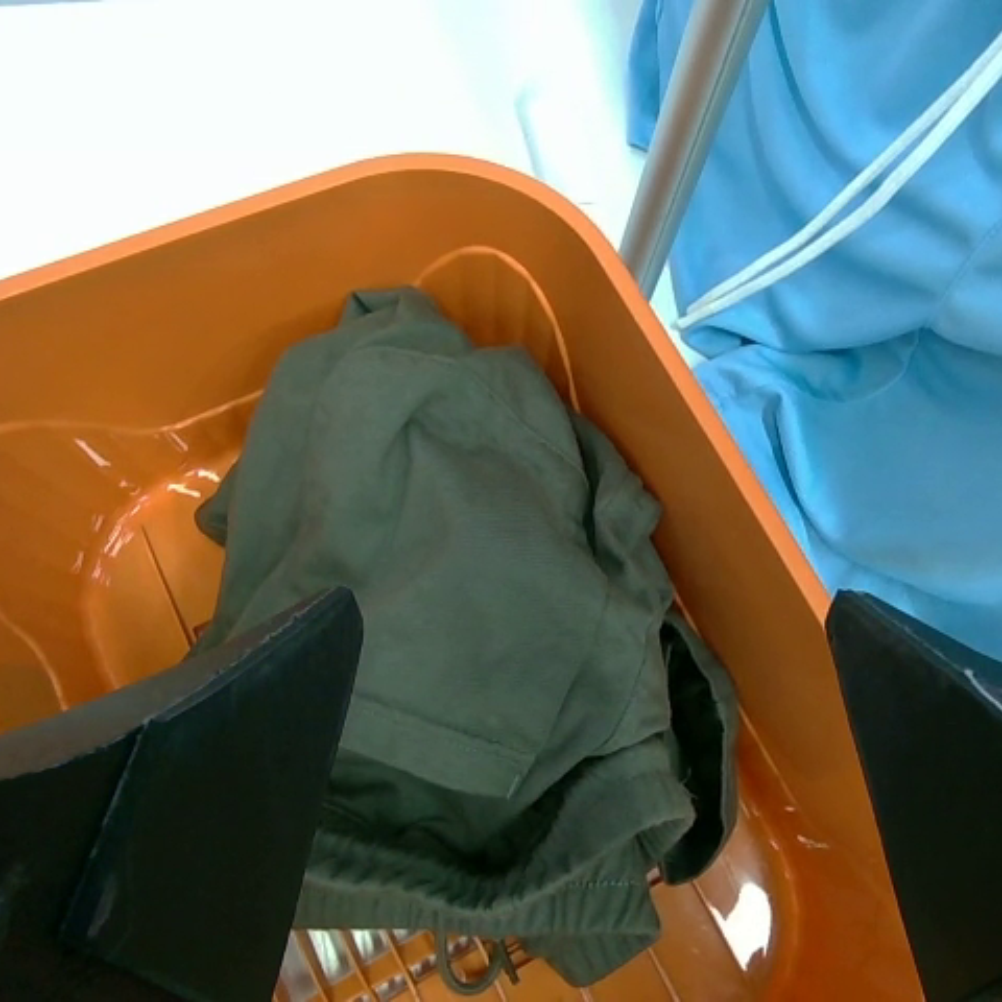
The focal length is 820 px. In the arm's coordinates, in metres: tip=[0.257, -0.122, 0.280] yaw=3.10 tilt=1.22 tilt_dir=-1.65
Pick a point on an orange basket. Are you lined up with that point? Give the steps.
Orange basket: at (101, 374)
Going straight down, the gripper lands at: (557, 700)
Error right in the image ~ -0.182 m
Error up in the image ~ 0.124 m
Image right, in the arm's axes = (cos(yaw), sin(yaw)) = (cos(3.10), sin(3.10)) = (-0.999, 0.042)
Image up, in the arm's axes = (-sin(yaw), cos(yaw)) = (-0.042, -0.999)
Move = error right * image right + error up * image up = -0.182 * (-0.999, 0.042) + 0.124 * (-0.042, -0.999) = (0.177, -0.132) m
Target = tip + move = (0.257, -0.122) + (0.177, -0.132) = (0.434, -0.254) m
Length of the move = sqrt(0.177**2 + (-0.132)**2) = 0.221 m
Lined up (within 0.02 m)? 0.221 >= 0.02, so no
